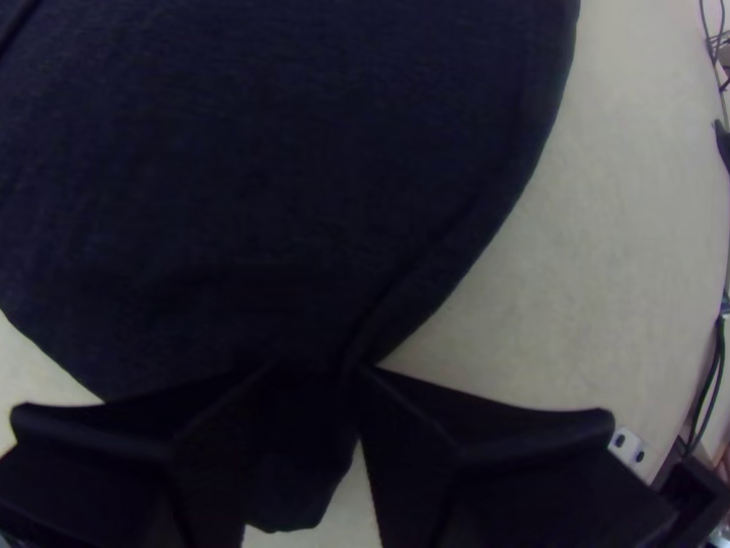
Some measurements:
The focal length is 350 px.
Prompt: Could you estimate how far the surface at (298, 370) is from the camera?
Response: Approx. 11.6 cm

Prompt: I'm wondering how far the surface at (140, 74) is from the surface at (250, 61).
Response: Approx. 4.6 cm

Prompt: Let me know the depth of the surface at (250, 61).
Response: Approx. 10.8 cm

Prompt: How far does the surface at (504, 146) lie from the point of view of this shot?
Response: Approx. 12.8 cm

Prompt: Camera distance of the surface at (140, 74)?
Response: Approx. 10.0 cm

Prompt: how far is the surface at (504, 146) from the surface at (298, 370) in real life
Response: Approx. 11.7 cm

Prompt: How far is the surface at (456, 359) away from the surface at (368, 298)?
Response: Approx. 4.0 cm

